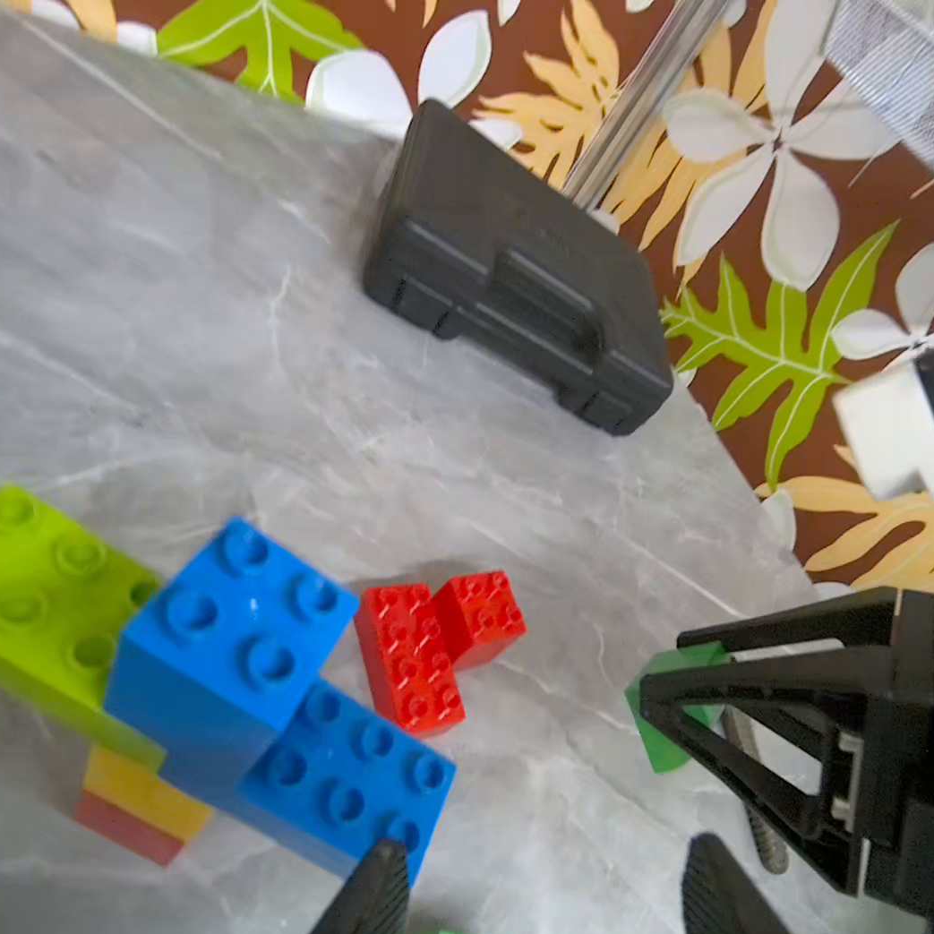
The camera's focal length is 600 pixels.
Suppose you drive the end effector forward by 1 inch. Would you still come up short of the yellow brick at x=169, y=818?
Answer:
yep
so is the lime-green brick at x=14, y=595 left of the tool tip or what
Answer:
yep
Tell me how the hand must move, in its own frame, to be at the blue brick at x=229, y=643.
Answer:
left: 5.8 centimeters, up: 2.0 centimeters, forward: 2.9 centimeters
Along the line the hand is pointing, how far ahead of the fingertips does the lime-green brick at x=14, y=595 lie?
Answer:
around 4.6 centimeters
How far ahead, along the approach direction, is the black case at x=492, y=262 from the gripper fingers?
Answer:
around 35.8 centimeters
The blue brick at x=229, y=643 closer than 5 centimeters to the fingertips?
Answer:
nope
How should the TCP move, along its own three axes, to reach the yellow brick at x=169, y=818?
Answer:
left: 10.5 centimeters, down: 5.6 centimeters, forward: 5.5 centimeters
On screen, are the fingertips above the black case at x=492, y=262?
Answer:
nope
